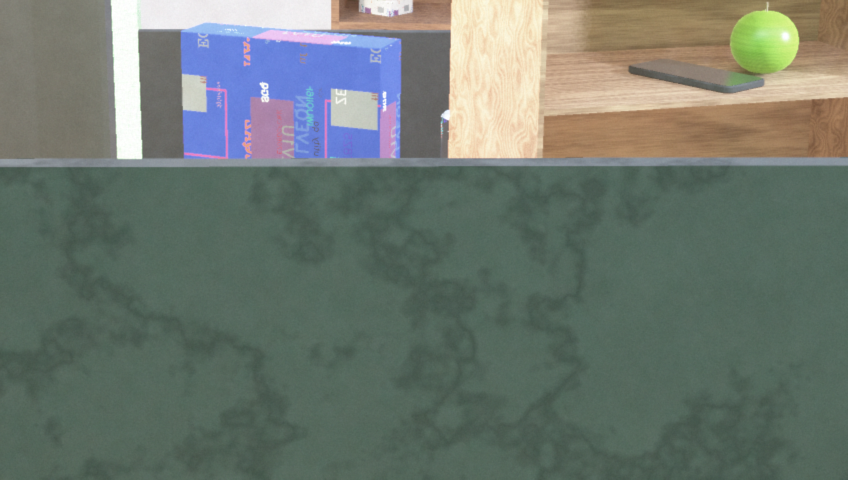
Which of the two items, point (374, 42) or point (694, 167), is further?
point (374, 42)

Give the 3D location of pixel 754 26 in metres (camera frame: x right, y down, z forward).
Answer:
(0.356, -0.230, 1.825)

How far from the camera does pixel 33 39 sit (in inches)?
136.03

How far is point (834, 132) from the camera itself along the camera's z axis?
80.01 inches

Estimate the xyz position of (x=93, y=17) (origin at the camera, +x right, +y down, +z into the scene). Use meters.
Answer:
(-0.674, -0.454, 3.450)

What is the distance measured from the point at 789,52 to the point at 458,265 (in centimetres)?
87.5

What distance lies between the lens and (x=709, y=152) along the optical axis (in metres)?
2.049

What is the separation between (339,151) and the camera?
163.8 centimetres

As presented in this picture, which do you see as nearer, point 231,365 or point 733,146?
point 231,365

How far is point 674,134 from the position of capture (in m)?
2.026

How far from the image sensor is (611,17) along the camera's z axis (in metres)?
1.955

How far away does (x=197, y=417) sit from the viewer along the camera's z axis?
1.087 metres

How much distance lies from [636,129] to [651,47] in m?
0.099

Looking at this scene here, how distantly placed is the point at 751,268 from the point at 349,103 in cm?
62.4

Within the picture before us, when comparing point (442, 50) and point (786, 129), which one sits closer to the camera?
point (786, 129)

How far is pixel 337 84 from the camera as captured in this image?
1.619 metres

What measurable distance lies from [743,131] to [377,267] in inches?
42.73
